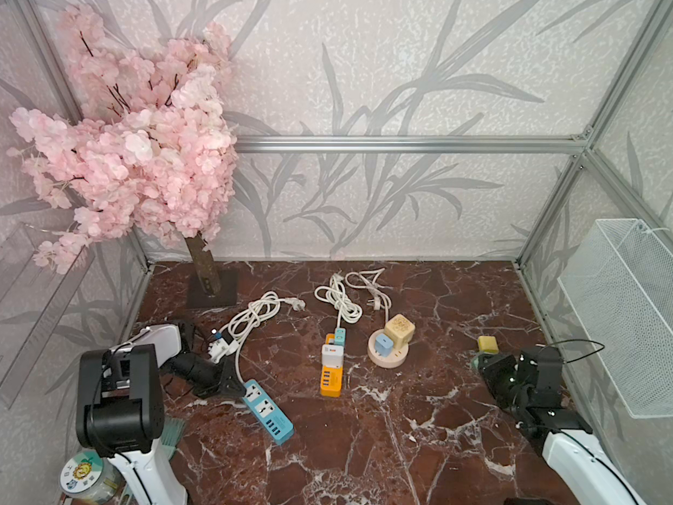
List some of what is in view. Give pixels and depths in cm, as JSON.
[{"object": "white cable of blue strip", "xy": [265, 307], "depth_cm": 109.3}, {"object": "blue power strip", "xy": [280, 427], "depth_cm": 86.9}, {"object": "white charger on orange strip", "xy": [332, 354], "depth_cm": 93.5}, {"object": "beige cube adapter", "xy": [401, 331], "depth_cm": 96.2}, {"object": "round tape tin", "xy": [90, 478], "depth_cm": 75.1}, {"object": "thin white cable of round socket", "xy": [369, 280], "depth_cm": 116.7}]
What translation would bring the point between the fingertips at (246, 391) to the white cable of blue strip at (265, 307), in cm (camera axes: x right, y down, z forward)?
1.9, -18.6, 18.1
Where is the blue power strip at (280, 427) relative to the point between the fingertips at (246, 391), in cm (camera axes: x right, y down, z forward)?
8.2, 6.7, -4.3
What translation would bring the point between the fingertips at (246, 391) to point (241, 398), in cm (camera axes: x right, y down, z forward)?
-1.4, 2.0, 1.1
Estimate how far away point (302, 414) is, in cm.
93.4
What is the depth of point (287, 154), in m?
1.01
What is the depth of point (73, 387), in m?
0.93
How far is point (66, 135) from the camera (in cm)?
62.5
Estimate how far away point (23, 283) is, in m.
0.76
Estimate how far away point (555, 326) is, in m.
1.12
